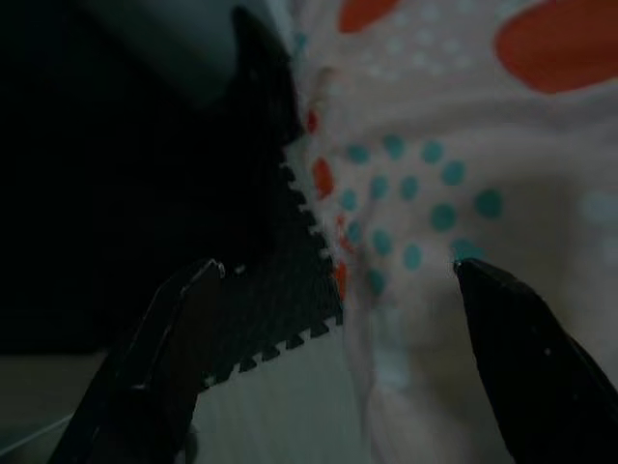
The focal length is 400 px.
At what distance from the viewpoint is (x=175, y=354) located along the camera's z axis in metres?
0.077

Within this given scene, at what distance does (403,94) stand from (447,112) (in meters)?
0.026

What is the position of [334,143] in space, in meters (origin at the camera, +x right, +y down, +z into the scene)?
(0.013, -0.052, 0.232)

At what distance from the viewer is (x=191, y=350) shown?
8.6cm

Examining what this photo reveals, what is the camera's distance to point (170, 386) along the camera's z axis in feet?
0.244

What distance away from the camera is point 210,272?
0.330ft

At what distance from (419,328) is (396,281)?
23mm

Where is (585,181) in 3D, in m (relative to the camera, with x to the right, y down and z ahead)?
(0.094, -0.017, 0.134)

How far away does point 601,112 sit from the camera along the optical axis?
0.138m

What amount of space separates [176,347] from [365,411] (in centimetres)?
13.9

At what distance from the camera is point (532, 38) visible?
16.1 centimetres

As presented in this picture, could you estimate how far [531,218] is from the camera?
143mm

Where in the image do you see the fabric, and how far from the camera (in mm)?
(454, 173), 167 mm

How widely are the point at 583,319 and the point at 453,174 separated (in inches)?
2.86

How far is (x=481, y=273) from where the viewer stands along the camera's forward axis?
3.85 inches

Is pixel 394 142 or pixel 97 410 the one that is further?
pixel 394 142

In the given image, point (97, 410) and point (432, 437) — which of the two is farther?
point (432, 437)

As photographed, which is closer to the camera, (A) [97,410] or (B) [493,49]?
(A) [97,410]
